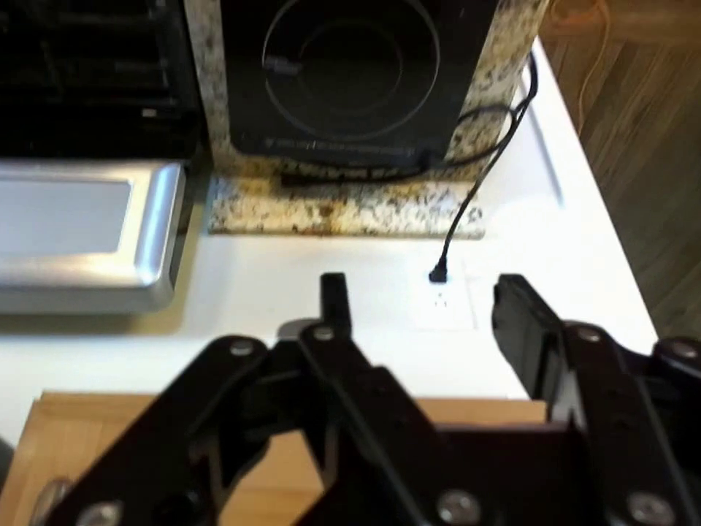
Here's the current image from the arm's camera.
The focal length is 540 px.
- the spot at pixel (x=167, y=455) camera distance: 0.085 m
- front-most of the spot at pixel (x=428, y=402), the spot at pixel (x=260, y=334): the spot at pixel (x=428, y=402)
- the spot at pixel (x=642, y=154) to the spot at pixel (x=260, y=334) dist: 1.986 m
